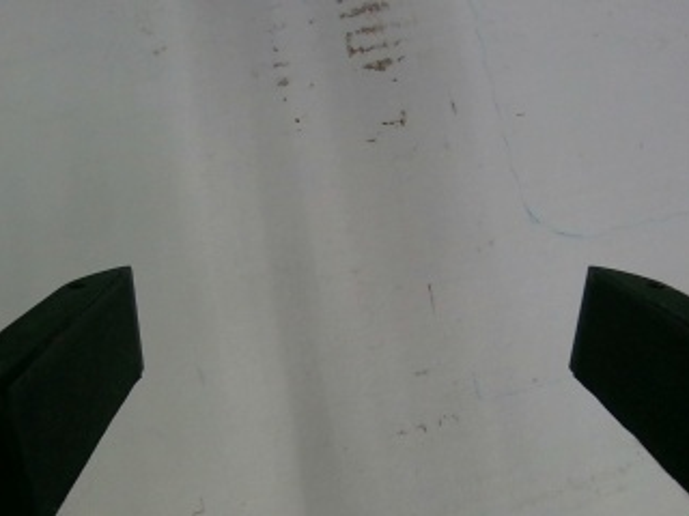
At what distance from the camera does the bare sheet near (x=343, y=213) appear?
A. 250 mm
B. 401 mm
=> A
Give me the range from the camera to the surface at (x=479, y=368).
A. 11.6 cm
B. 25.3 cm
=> B
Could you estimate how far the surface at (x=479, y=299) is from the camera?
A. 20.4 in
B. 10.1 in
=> B
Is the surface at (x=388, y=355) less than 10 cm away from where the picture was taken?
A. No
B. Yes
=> A
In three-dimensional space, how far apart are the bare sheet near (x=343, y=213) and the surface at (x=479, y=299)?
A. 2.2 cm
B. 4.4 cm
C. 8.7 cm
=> C
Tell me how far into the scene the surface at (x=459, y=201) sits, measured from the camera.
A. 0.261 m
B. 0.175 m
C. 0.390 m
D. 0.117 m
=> A
